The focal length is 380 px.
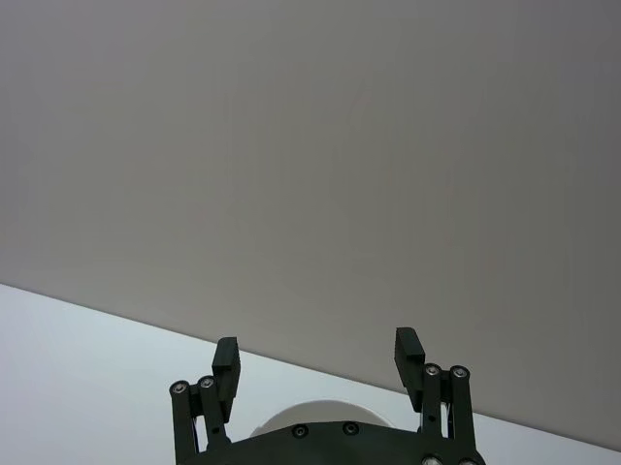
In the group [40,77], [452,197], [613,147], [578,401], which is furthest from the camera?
[40,77]

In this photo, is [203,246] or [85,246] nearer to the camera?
[203,246]

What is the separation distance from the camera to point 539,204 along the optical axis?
25.2 cm

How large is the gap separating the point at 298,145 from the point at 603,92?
196 mm

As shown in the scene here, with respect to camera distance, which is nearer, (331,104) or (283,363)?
(331,104)

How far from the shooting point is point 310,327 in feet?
1.233

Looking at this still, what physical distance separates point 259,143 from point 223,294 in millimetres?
173

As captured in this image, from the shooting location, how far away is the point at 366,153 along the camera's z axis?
283 millimetres

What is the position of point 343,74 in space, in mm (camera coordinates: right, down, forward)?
(24, -111, 266)

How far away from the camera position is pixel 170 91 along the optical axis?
0.328 metres

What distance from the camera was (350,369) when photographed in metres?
0.376

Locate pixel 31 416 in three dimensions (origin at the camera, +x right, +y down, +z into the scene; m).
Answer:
(-0.259, 0.172, 0.354)

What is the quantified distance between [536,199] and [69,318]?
0.519 m

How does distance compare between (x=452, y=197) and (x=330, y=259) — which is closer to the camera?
(x=452, y=197)

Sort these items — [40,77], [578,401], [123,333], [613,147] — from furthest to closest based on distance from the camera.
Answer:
[123,333] → [40,77] → [578,401] → [613,147]

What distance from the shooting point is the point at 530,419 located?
0.322 m

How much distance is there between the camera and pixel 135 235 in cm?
42.1

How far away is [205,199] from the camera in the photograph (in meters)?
0.361

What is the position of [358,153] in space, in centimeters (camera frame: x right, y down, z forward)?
(3.8, -6.0, 28.6)

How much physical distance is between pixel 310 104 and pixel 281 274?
159mm

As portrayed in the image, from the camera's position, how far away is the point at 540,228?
0.843ft

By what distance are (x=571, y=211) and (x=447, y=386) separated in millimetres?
169

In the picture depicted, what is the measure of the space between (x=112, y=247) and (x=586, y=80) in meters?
0.462
